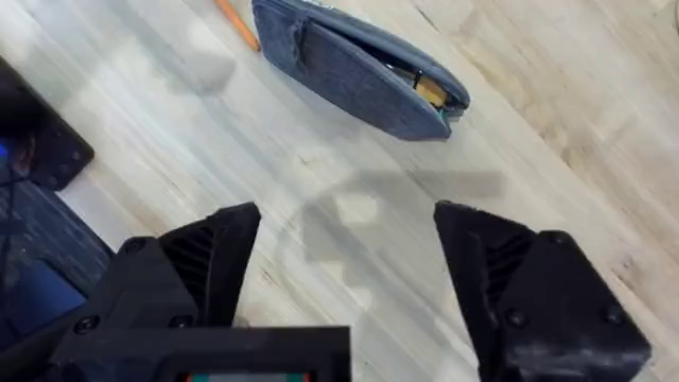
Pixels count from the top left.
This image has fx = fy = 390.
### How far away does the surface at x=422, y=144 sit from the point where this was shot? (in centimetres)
Approximately 44.1 centimetres.

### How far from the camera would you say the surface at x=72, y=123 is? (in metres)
Approximately 0.455 metres.

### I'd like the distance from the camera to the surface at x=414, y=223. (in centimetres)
Approximately 44.8 centimetres.

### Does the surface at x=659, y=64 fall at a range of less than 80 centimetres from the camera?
Yes.

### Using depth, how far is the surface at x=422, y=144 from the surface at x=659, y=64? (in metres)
Approximately 0.271 metres.

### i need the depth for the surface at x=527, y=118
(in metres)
Approximately 0.434 metres.

